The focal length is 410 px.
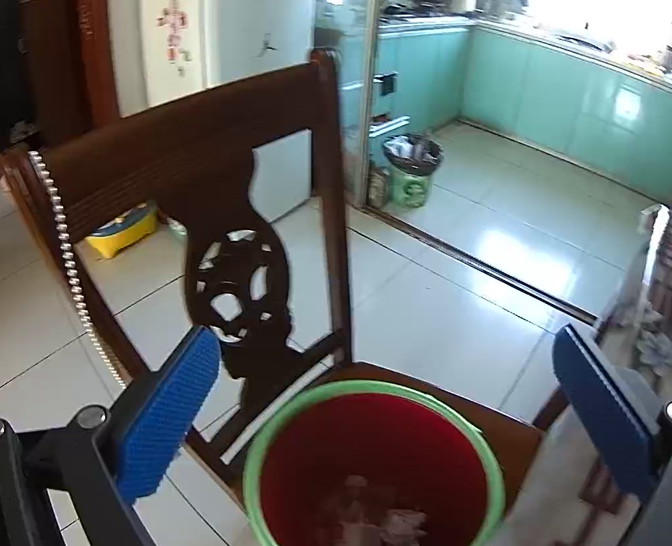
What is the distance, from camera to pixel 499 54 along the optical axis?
2248 mm

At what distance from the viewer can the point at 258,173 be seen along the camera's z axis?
1571 mm

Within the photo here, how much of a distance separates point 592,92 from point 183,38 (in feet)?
7.459

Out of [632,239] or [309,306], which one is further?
[632,239]

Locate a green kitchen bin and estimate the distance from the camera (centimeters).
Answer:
(414,181), 178.1 centimeters

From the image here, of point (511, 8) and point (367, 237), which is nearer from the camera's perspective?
point (367, 237)

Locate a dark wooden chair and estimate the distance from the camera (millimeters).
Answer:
[191, 154], 394 millimeters

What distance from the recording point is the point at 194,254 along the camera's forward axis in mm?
440

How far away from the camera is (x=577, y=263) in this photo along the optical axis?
159.2cm

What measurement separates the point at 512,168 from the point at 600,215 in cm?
61.1

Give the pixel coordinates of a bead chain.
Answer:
(72,274)

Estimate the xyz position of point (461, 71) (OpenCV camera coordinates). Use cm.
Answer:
(82.5, -134.3, 241.3)

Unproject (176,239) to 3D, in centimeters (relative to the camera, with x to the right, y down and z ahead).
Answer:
(-69.3, -12.8, 168.1)

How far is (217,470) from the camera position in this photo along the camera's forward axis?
54.7cm

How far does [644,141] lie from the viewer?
1881 millimetres

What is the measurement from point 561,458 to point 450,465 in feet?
0.549

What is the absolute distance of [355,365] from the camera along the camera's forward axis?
76.1 centimetres

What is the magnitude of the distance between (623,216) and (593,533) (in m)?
2.225

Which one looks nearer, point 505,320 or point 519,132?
point 505,320

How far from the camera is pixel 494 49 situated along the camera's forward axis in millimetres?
2251
